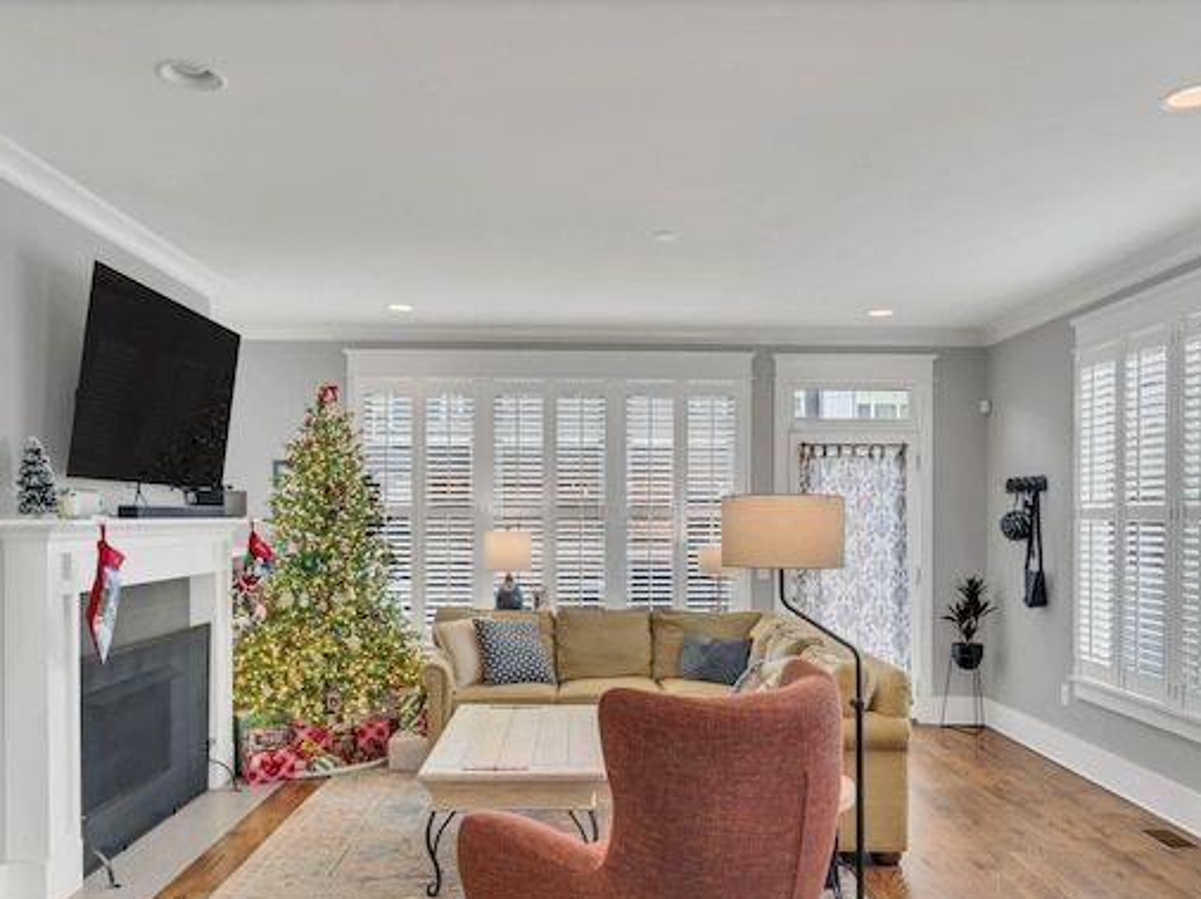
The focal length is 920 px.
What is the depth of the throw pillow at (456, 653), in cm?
536.7
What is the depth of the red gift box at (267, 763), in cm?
512.9
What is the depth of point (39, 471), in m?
3.475
